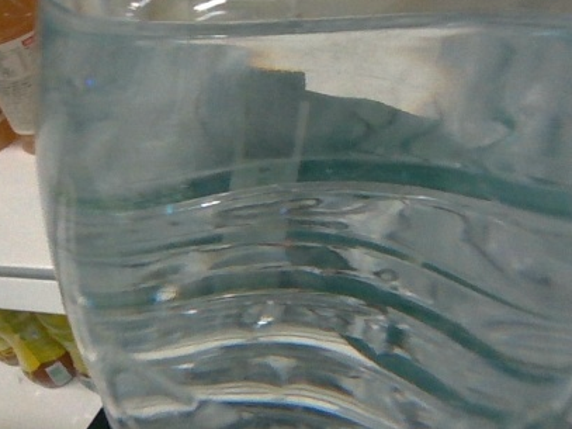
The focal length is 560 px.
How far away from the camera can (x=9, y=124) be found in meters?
0.489

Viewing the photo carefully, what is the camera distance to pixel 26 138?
47.6 cm

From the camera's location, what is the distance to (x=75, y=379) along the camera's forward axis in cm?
65.4

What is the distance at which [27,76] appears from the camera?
422mm

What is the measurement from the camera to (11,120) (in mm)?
456

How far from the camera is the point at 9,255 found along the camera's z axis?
39.5 cm

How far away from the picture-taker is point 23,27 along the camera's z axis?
1.324ft
